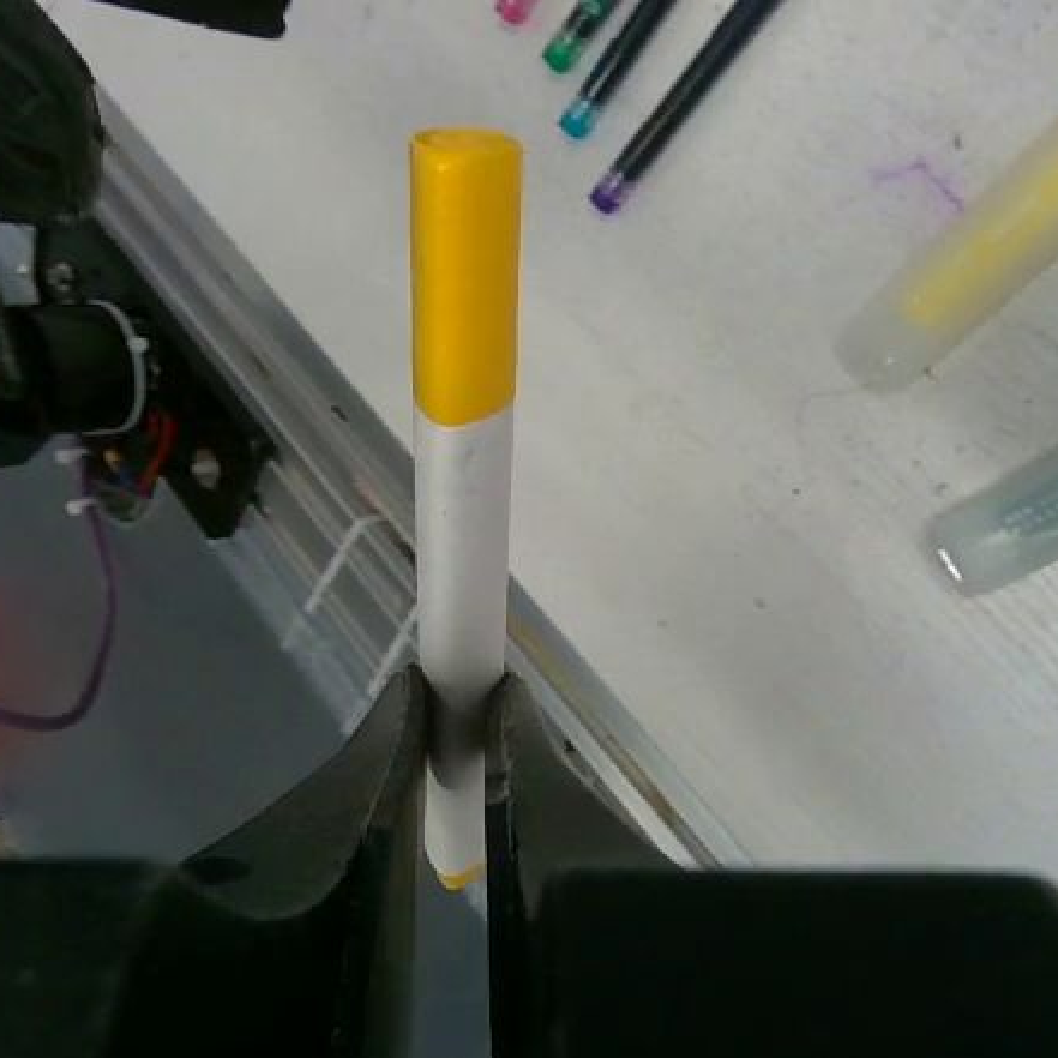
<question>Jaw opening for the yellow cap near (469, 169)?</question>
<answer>1.1 cm</answer>
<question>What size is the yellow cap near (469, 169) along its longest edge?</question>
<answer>3.1 cm</answer>
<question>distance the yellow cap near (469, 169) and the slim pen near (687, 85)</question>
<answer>21.7 cm</answer>
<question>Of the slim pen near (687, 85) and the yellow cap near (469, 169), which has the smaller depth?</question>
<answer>The yellow cap</answer>
